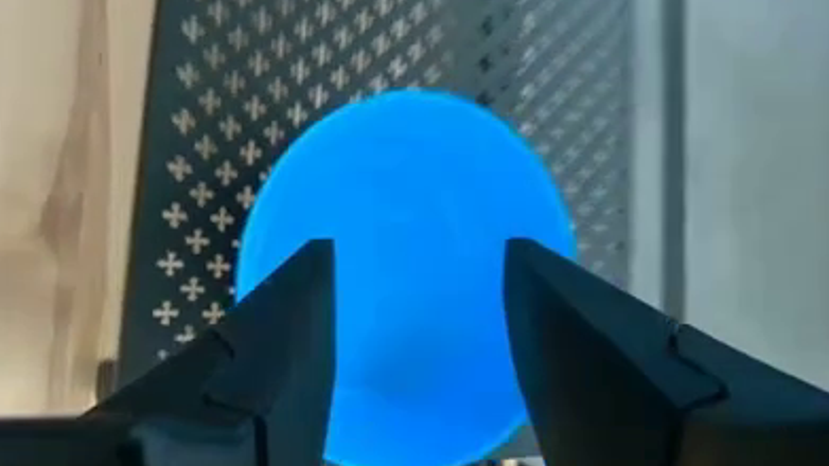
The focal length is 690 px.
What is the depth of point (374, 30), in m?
0.270
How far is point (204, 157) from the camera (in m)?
0.237
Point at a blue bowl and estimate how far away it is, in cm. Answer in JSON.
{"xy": [408, 181], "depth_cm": 23.5}
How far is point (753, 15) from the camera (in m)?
1.977
